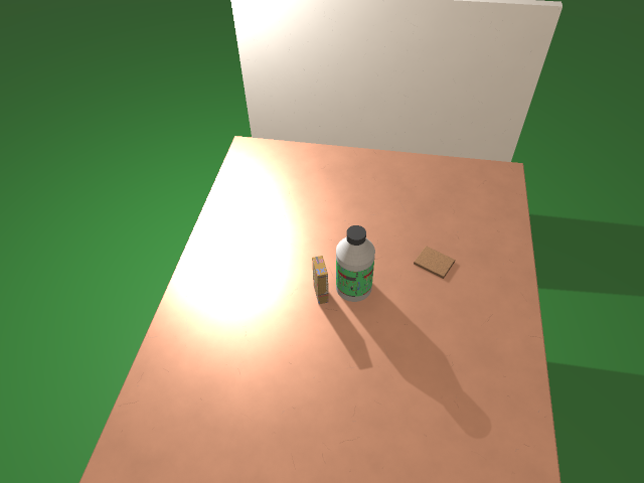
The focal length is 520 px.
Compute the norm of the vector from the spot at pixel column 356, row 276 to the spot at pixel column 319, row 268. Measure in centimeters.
6.0
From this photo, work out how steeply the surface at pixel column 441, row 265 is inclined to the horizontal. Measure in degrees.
0
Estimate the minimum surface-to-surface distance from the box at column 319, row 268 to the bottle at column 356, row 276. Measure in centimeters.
1.9
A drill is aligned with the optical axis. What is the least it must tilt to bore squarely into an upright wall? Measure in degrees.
49
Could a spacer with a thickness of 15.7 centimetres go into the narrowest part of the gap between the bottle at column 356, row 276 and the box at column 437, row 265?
no
